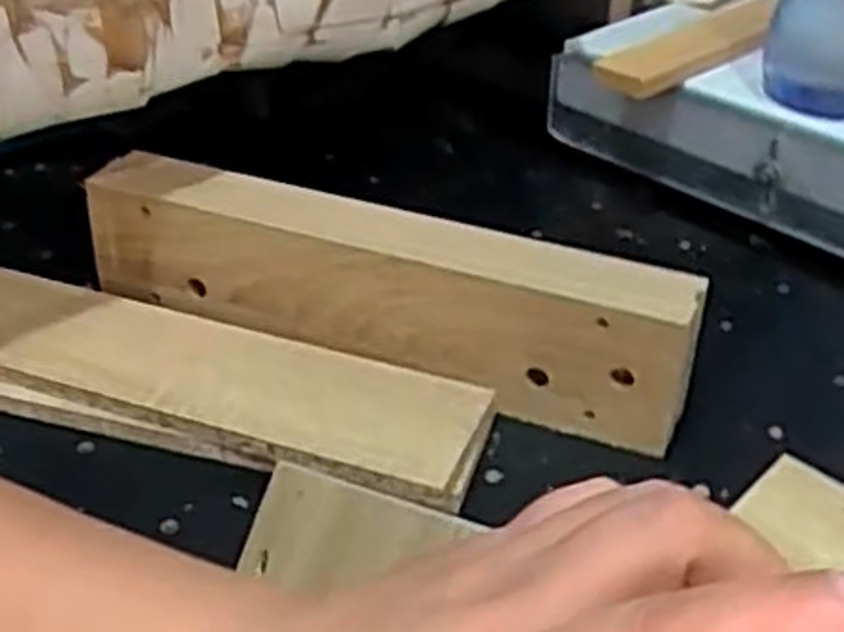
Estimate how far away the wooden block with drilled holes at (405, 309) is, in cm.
68.9
